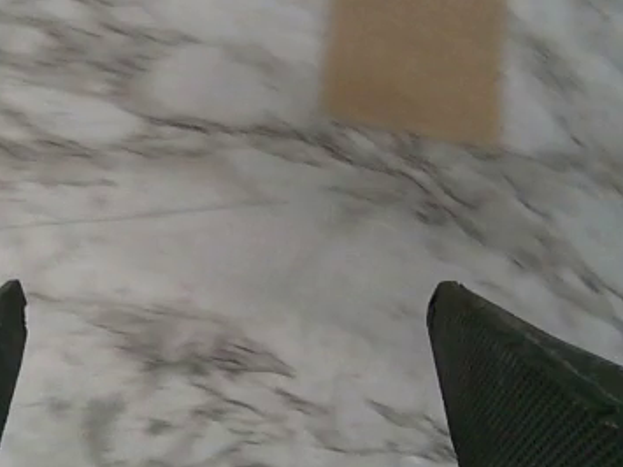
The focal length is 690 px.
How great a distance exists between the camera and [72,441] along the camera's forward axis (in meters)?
0.306

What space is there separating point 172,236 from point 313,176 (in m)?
0.080

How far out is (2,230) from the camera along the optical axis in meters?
0.321

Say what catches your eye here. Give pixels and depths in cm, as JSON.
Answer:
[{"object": "brown cardboard square", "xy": [418, 18], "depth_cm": 38.9}]

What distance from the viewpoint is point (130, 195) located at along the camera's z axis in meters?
0.339

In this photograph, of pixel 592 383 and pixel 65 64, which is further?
pixel 65 64

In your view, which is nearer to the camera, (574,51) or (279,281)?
(279,281)

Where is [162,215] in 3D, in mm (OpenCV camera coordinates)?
(-75, -9, 340)

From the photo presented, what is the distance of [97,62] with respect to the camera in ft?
1.154

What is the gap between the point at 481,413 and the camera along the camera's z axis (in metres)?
0.123

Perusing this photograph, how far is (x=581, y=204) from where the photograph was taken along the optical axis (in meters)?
0.391

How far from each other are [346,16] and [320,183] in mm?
97

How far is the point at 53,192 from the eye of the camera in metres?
0.331

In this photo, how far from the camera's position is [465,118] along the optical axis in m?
0.381

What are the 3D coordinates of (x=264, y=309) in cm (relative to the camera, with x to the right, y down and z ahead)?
(-2.4, 3.7, 34.0)

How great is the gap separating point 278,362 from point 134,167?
121 millimetres

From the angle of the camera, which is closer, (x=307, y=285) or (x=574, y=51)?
(x=307, y=285)

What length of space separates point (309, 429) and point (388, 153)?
0.148 m
